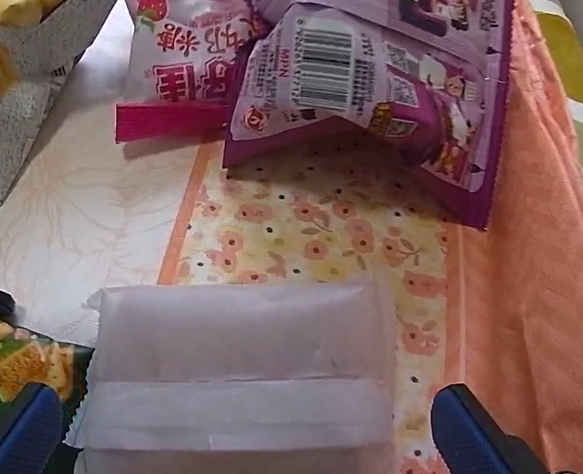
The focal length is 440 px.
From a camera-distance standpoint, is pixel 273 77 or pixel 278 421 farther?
pixel 273 77

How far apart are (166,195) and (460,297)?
0.384ft

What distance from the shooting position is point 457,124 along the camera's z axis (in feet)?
0.485

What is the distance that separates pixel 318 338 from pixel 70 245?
0.329 feet

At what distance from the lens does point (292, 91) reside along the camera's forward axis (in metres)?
0.135

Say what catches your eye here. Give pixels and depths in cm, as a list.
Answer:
- orange flowered cloth [530,276]: 12.1 cm
- pink strawberry bag [183,52]: 16.3 cm
- grey triangular bag [10,74]: 15.0 cm
- cloudy white wrapped packet [241,391]: 10.5 cm
- purple bag [371,45]: 13.1 cm

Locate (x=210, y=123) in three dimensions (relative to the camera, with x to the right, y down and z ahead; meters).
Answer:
(-0.032, -0.047, 0.175)

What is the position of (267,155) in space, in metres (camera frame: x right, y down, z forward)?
(-0.009, -0.033, 0.178)

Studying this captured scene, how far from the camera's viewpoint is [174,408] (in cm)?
10.1

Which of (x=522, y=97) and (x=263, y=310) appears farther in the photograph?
(x=522, y=97)

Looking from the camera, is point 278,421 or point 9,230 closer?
point 278,421

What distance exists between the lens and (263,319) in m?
0.115

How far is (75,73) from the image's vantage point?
0.198 m

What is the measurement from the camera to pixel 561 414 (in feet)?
0.299

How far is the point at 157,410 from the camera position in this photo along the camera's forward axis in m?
0.101

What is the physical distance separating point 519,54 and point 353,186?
0.099 metres

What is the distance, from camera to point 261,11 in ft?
0.473

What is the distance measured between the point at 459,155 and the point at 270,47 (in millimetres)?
76
